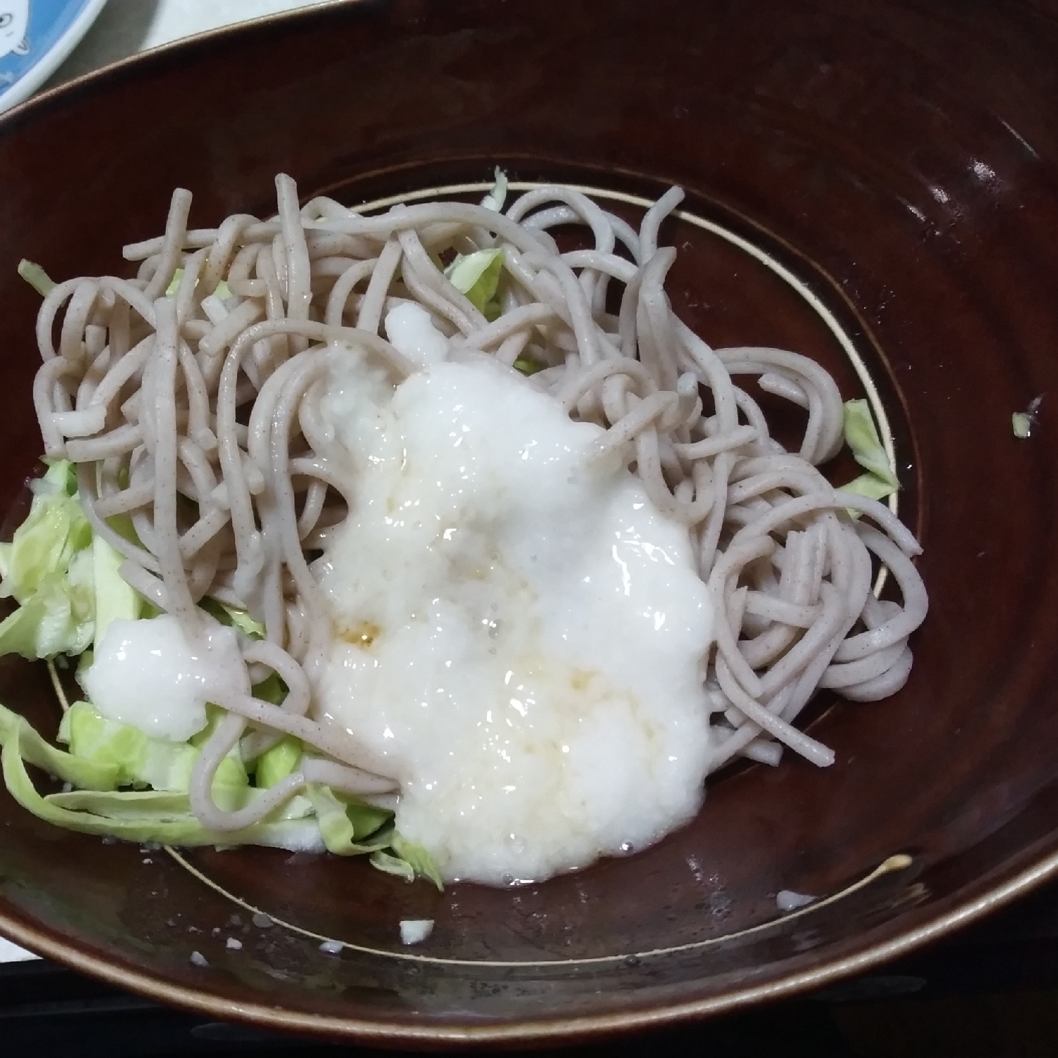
estimated 3D distance, the cooked soba noodles seen at (x=284, y=485) to the shredded cabbage seen at (x=125, y=754)	4.8 centimetres
estimated depth of the shredded cabbage seen at (x=125, y=754)	20.5 centimetres
the cooked soba noodles seen at (x=284, y=485) tip-to-tip length	14.4 centimetres
the white sauce pool seen at (x=509, y=627) length estimate	8.5 centimetres
width (the cooked soba noodles seen at (x=284, y=485))	10.1 centimetres
width (the white sauce pool seen at (x=509, y=627))	6.1 centimetres
